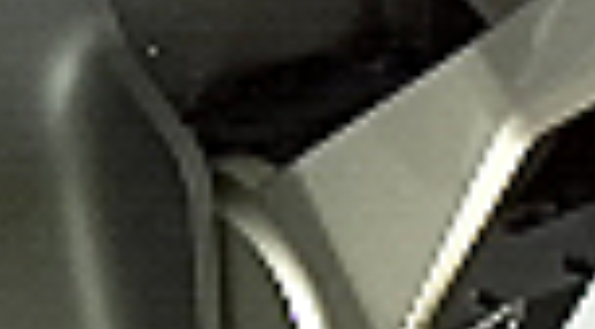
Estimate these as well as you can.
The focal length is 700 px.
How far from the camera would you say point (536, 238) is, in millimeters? 266
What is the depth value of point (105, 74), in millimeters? 256
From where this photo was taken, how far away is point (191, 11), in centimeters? 32.1
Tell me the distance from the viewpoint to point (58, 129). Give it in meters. 0.253
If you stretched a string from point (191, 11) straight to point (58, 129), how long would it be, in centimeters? 9.6
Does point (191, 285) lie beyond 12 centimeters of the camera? yes
